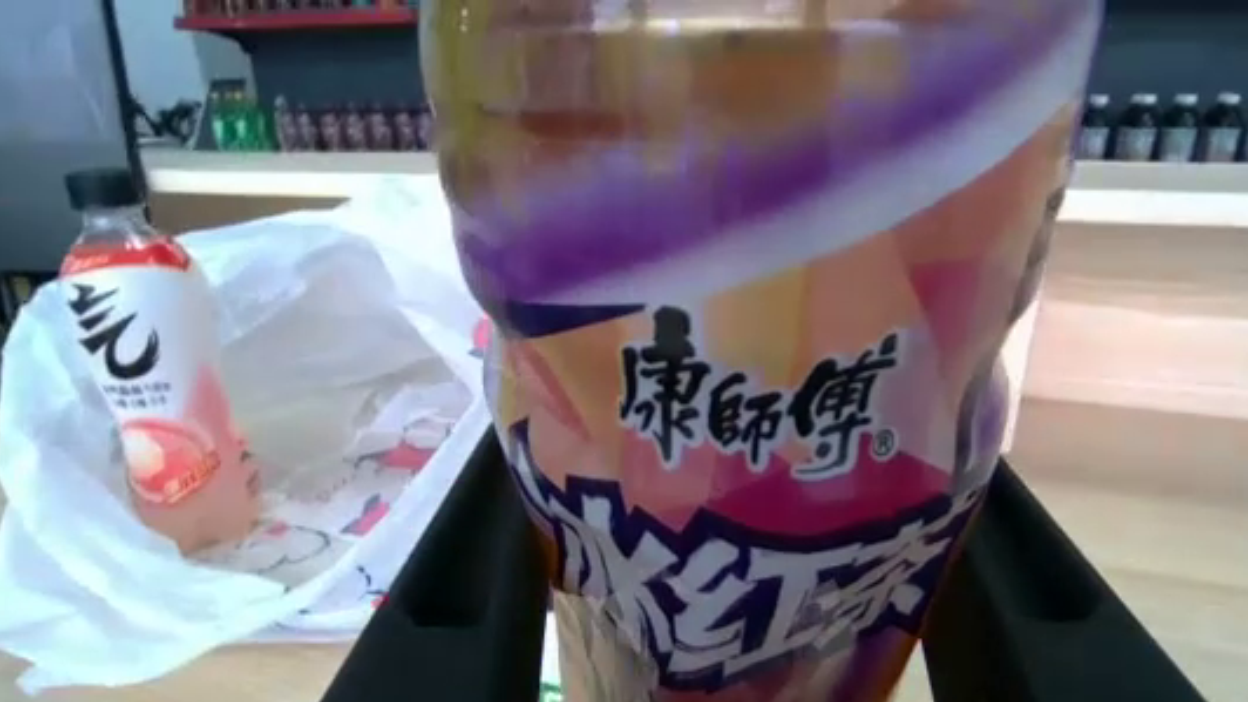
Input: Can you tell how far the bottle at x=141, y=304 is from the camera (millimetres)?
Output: 377 millimetres
